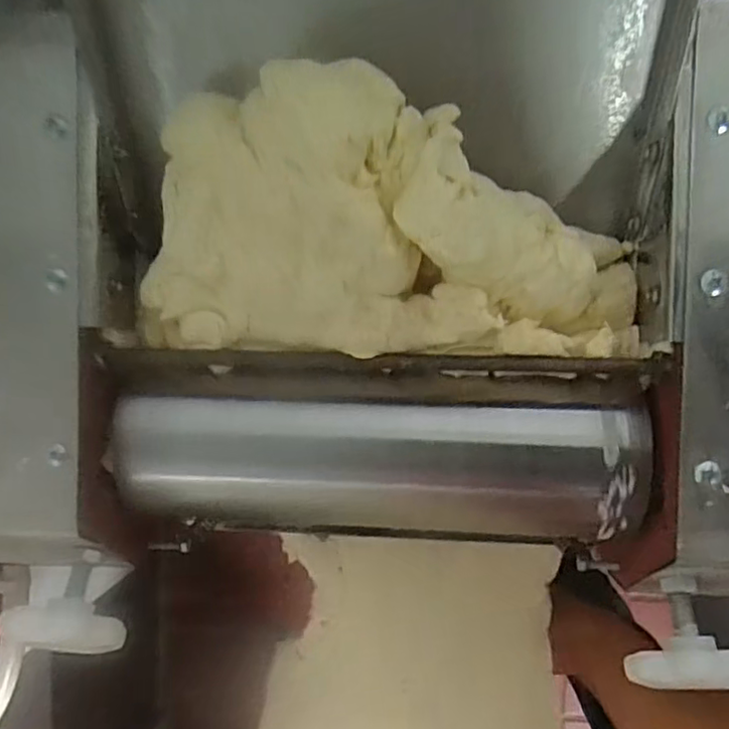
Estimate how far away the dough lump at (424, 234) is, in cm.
32.9
